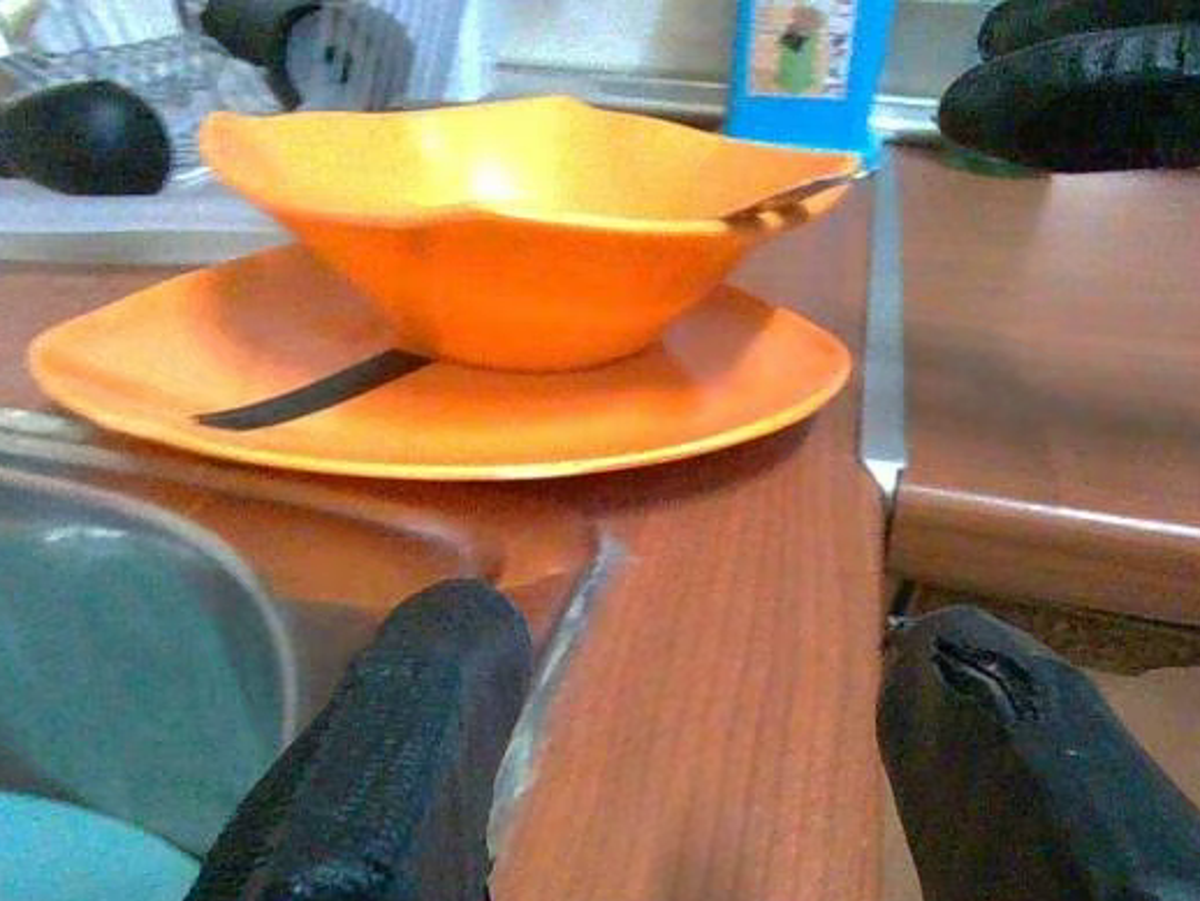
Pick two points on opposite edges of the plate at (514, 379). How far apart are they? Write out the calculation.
Physical size: about 22.1 cm
Endpoints: (37, 336), (822, 407)
Size in the image = sqrt((822 - 37)^2 + (407 - 336)^2) = 788 px
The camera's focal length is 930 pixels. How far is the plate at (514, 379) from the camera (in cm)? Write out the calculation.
Depth = focal length * physical size / size in the image = 930 * 22.1 / 788 = 26.1 cm
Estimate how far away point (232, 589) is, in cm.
21.6
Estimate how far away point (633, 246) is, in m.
0.226
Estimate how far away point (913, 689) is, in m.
0.092
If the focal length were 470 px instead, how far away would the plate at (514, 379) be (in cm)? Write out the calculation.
Depth = focal length * physical size / size in the image = 470 * 22.1 / 788 = 13.2 cm
